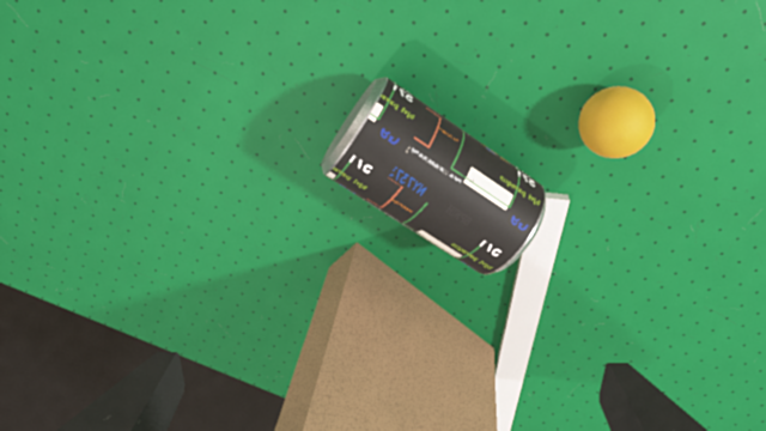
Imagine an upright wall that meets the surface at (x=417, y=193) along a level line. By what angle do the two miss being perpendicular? 5 deg
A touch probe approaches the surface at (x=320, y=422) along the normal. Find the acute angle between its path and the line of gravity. 90 deg
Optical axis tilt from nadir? 34 deg
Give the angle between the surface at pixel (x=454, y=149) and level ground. 63 deg
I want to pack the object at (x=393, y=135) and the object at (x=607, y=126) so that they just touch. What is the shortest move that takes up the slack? 3.4 centimeters
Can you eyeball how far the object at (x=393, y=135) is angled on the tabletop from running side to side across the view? 34 deg
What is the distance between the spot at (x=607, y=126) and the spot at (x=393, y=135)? 11.5 centimeters
